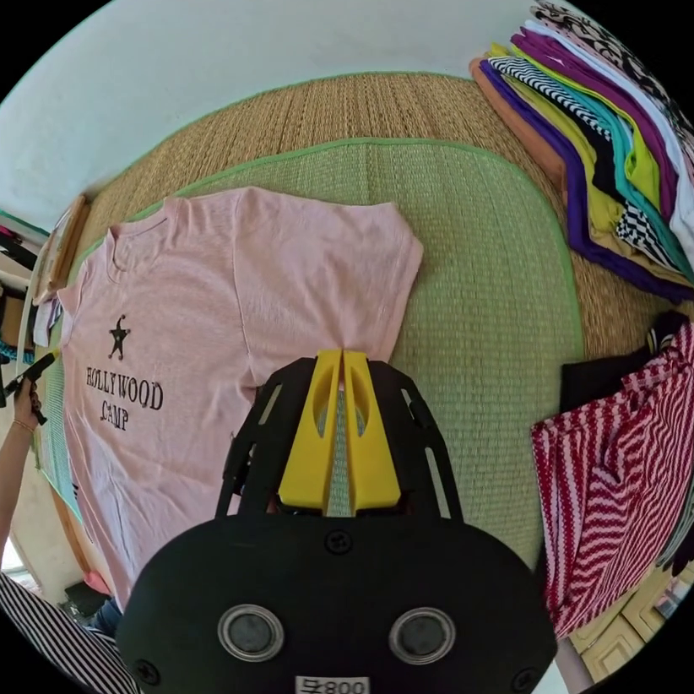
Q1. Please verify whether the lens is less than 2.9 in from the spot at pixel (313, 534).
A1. yes

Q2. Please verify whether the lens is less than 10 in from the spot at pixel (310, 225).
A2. yes

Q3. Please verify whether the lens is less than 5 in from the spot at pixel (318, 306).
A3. no

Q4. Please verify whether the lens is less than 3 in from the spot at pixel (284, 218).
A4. no

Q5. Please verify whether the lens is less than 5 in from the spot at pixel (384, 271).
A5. no

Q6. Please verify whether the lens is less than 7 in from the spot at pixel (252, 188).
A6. no

